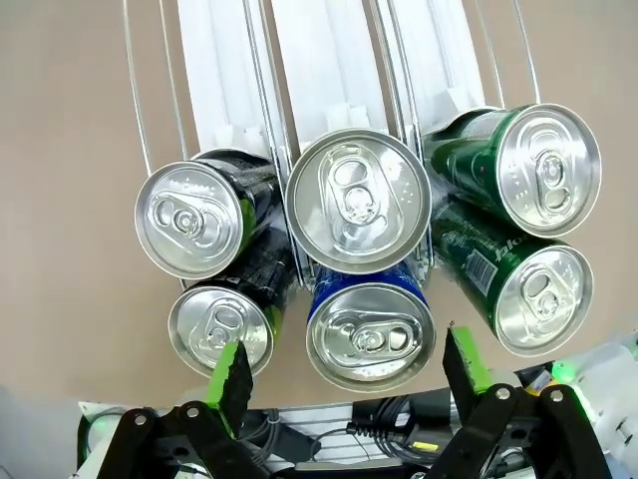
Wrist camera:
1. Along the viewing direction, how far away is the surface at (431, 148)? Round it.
About 0.22 metres.
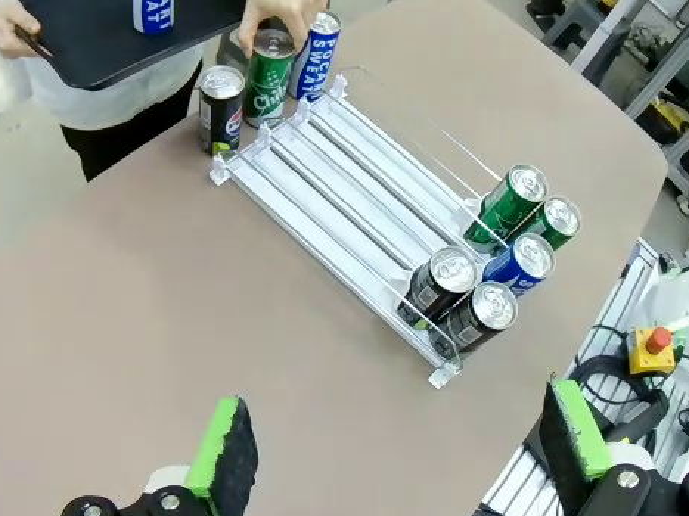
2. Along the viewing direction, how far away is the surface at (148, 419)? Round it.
About 0.51 metres.
